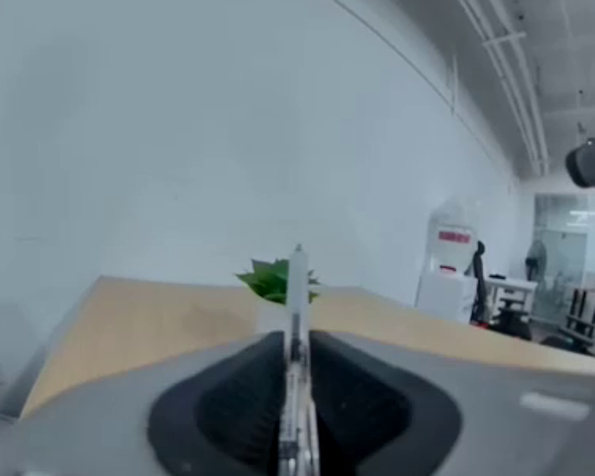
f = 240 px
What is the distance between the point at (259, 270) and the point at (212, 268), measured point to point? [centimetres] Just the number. 34.6
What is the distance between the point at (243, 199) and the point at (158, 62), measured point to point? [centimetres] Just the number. 52.3
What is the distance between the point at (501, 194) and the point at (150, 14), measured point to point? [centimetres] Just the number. 350.4
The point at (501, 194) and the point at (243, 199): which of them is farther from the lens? point at (501, 194)
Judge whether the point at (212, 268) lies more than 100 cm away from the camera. No
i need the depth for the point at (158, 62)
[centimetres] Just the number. 54.5
